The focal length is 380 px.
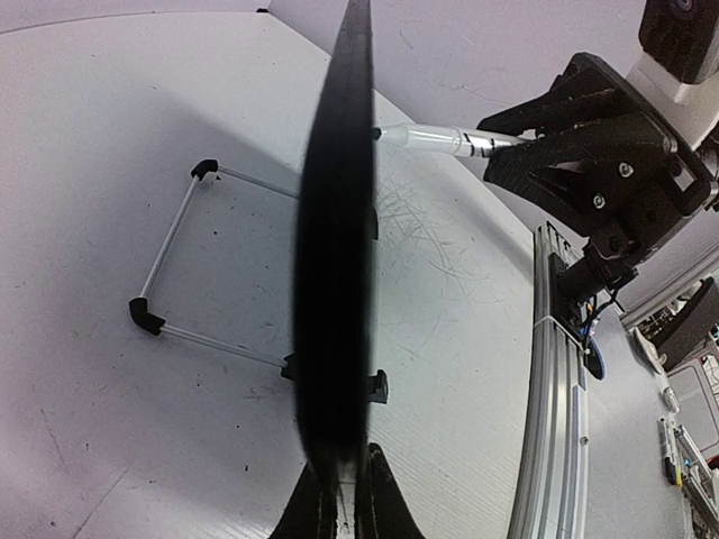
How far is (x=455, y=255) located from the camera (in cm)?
45.6

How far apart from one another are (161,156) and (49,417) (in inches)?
8.85

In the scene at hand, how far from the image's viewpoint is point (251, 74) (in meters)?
0.462

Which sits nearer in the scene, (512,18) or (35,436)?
(35,436)

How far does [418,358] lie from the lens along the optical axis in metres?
0.315

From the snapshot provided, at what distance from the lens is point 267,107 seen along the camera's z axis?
430mm

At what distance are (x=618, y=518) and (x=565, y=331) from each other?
0.902ft

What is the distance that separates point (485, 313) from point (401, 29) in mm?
544

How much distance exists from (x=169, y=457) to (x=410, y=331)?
0.223 m

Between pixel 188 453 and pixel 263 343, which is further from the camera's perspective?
pixel 263 343

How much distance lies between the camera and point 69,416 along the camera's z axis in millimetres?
150

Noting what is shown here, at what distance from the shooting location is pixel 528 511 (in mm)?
259

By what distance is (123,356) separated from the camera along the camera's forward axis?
7.34 inches

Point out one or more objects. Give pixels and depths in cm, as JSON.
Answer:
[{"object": "marker", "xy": [449, 139], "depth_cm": 11.9}]

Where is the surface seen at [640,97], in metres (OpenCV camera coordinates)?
(0.137, -0.078, 0.132)

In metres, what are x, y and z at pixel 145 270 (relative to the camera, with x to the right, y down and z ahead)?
(-0.134, 0.005, 0.226)

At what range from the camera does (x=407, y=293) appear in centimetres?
35.9

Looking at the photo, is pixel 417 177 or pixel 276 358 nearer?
pixel 276 358
